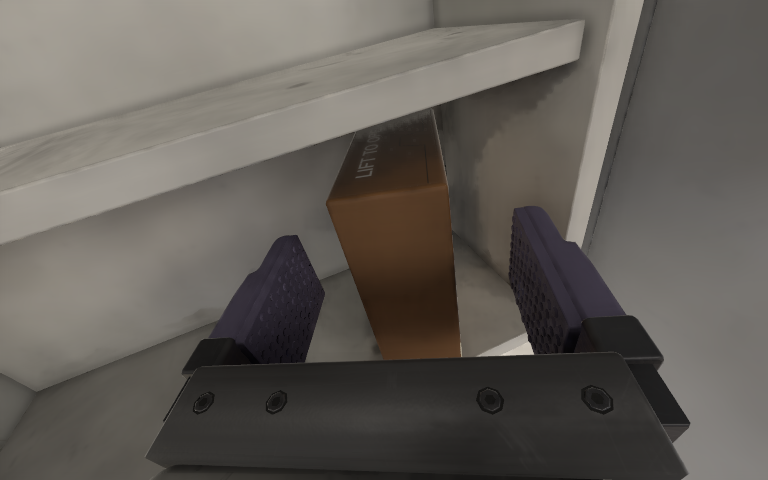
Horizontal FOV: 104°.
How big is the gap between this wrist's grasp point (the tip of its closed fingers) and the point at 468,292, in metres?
0.097

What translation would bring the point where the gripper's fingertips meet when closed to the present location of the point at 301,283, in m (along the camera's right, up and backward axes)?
(-0.043, -0.011, 0.006)

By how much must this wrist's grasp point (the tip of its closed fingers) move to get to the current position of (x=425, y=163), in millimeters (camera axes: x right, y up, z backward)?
(5, 34, 26)

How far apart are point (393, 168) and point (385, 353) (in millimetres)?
92

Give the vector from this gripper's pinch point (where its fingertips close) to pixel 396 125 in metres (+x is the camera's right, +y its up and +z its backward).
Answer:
(-0.003, 0.062, -0.013)

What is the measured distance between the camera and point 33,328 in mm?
193

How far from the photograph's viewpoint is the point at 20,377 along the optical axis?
207mm

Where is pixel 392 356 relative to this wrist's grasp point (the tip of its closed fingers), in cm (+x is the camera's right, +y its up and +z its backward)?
(-0.5, -5.1, -2.0)

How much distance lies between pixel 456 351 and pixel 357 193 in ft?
0.307

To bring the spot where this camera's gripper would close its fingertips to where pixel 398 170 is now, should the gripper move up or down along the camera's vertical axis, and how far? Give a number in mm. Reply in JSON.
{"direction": "up", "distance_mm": 31}

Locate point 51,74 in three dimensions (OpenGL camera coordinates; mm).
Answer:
(-151, 75, -137)

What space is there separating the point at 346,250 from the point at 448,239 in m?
0.036

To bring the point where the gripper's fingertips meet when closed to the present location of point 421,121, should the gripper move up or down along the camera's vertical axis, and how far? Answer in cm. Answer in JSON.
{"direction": "up", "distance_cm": 6.2}

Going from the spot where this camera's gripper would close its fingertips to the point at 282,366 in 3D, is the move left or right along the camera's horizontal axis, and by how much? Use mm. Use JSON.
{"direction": "left", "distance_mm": 33}

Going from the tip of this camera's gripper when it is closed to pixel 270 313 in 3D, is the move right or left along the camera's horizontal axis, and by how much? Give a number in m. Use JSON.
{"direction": "left", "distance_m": 0.047}

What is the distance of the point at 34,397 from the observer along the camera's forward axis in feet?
0.700

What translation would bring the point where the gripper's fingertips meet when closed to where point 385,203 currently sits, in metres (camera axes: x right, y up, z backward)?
(-0.009, 0.019, 0.035)

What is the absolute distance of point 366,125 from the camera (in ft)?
0.298

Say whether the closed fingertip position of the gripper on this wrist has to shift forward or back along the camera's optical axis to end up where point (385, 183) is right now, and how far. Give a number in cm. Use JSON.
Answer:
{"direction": "back", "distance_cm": 3.2}

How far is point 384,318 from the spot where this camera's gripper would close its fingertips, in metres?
0.029
